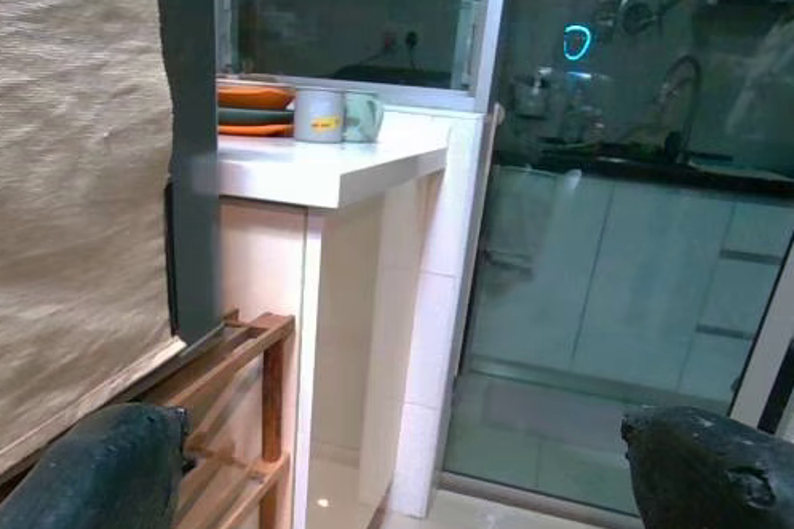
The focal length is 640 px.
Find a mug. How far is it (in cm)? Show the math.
Location: (318, 104)
Edge pixels: (294, 115), (344, 115)
Size in the image = 344 - 294 = 50 px
True size ~ 7.5 cm
Depth = focal length * true size / size in the image = 640 * 7.5 / 50 = 96.0 cm
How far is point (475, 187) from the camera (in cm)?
107.6
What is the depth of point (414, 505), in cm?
127.6
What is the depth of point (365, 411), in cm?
96.7
